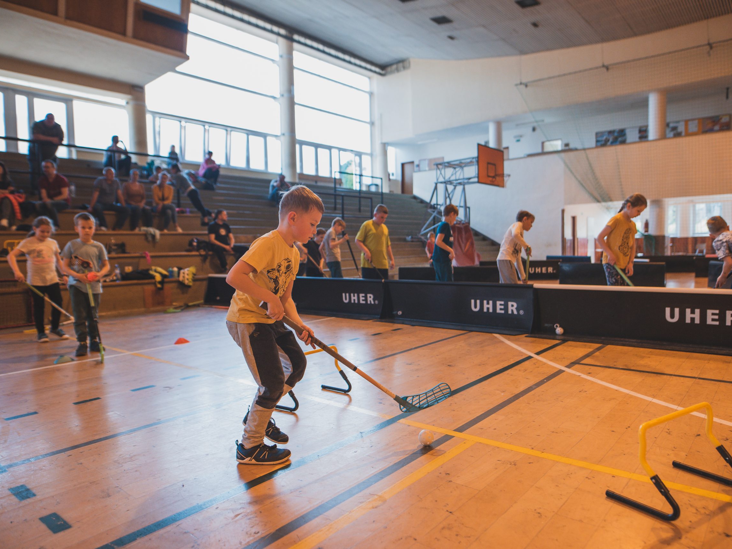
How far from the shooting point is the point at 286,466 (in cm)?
290

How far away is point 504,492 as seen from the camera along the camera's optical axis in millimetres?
2463

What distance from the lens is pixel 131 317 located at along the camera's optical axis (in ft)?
32.1

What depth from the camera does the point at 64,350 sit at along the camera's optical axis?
6.59 metres

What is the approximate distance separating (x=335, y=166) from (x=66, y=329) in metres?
18.5

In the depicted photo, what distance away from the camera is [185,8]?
13805mm

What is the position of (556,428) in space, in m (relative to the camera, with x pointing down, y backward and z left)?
(1.08, -3.26, -1.34)

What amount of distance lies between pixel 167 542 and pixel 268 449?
83 cm

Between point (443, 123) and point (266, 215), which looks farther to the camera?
point (443, 123)

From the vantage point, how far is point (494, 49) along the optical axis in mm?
18432

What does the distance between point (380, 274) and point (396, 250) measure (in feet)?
26.9

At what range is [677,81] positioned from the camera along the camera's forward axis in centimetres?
1563

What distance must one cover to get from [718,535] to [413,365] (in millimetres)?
3244

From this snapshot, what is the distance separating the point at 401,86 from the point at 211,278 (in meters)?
17.4

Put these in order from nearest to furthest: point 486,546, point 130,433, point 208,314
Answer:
point 486,546, point 130,433, point 208,314

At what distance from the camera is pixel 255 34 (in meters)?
20.7

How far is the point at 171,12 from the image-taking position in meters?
13.4

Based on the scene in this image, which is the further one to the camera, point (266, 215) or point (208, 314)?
point (266, 215)

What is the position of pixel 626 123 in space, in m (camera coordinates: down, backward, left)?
(-6.04, -18.59, -10.45)

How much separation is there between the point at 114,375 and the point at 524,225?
5.66 meters

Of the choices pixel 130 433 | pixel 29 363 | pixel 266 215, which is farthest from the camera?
pixel 266 215

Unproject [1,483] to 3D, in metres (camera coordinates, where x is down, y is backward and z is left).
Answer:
(1.21, -2.83, 2.11)

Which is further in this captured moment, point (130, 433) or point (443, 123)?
point (443, 123)
